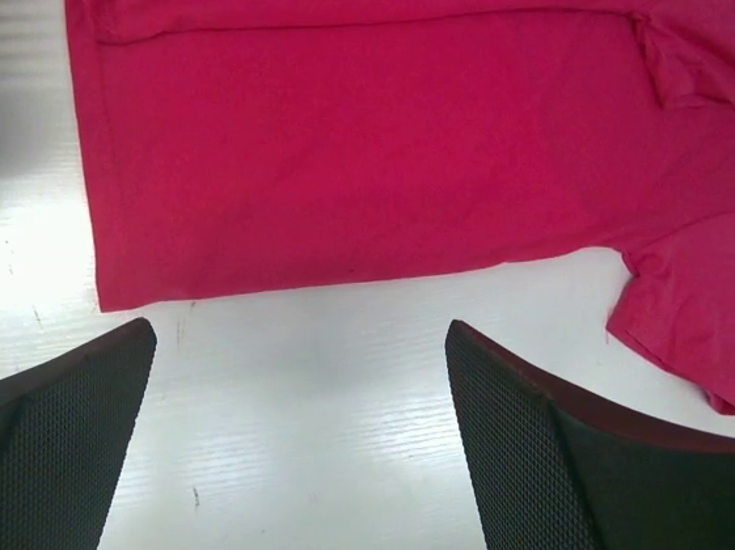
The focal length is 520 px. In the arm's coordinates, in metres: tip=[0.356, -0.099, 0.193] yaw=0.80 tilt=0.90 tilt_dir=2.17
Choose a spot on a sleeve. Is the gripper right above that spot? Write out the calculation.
Sleeve: at (674, 316)
Spot straight below the gripper: (240, 293)
Error right in the image ≈ 0.331 m
Error up in the image ≈ -0.019 m
Image right, in the arm's axes = (cos(yaw), sin(yaw)) = (cos(0.80), sin(0.80)) = (0.697, 0.717)
Image up, in the arm's axes = (-sin(yaw), cos(yaw)) = (-0.717, 0.697)
Move = error right × image right + error up × image up = 0.331 × (0.697, 0.717) + (-0.019) × (-0.717, 0.697) = (0.244, 0.224) m
Goal = tip + move = (0.356, -0.099) + (0.244, 0.224) = (0.600, 0.125) m
Length of the move = √(0.244² + 0.224²) = 0.331 m
Lined up (within 0.02 m)? 0.331 ≥ 0.02, so no
